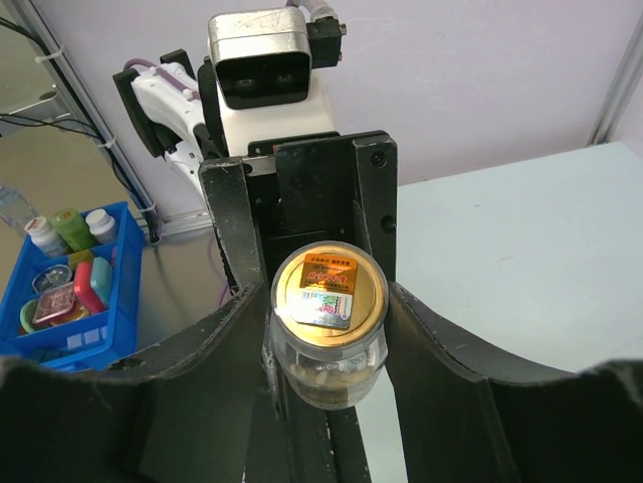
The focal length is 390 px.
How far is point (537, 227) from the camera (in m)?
0.733
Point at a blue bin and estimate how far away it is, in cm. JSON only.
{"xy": [103, 327], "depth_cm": 63.9}
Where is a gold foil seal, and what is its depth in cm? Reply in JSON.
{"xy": [369, 291], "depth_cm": 13.3}
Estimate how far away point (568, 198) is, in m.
0.772
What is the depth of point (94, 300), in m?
0.620
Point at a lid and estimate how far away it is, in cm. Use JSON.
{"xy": [329, 287], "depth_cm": 13.3}
